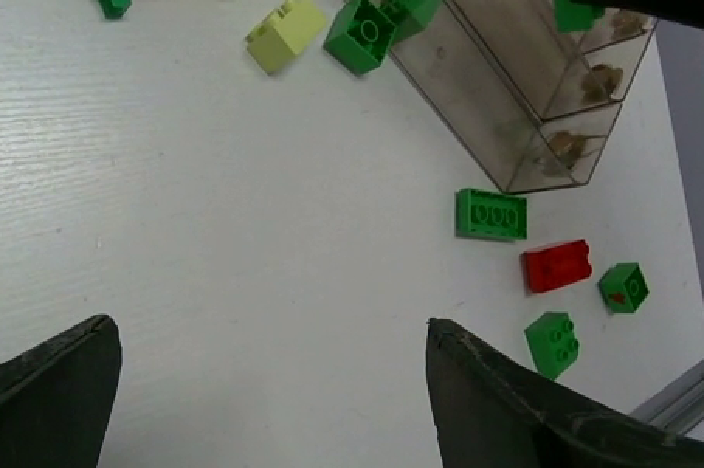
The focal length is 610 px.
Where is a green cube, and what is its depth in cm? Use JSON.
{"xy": [549, 335], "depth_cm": 45.3}
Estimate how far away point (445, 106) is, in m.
0.417
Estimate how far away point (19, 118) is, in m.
0.278
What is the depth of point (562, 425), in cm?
8.1
